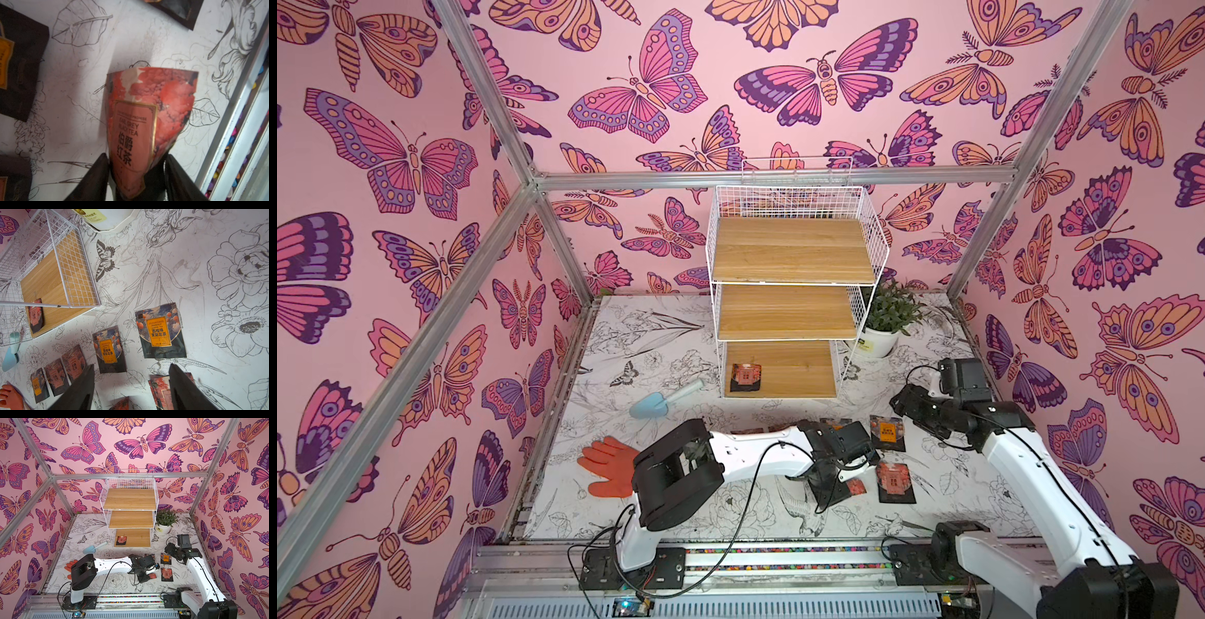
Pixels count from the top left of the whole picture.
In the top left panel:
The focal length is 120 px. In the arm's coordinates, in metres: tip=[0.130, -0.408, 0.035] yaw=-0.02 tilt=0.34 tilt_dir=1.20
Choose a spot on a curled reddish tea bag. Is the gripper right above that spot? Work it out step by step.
Curled reddish tea bag: pixel (149, 103)
Where the gripper would land: (137, 160)
Error right in the picture ≈ 0.004 m
Error up in the picture ≈ 0.049 m
Picture right, in the arm's axes = (cos(yaw), sin(yaw)) = (cos(-0.02), sin(-0.02)) = (1.000, -0.020)
Picture up, in the arm's axes = (-sin(yaw), cos(yaw)) = (0.020, 1.000)
Move = error right × picture right + error up × picture up = 0.004 × (1.000, -0.020) + 0.049 × (0.020, 1.000) = (0.005, 0.049) m
New position = tip + move = (0.130, -0.408) + (0.005, 0.049) = (0.135, -0.359) m
Distance to move = √(0.005² + 0.049²) = 0.049 m
Lined up (within 0.02 m)? 0.049 ≥ 0.02, so no
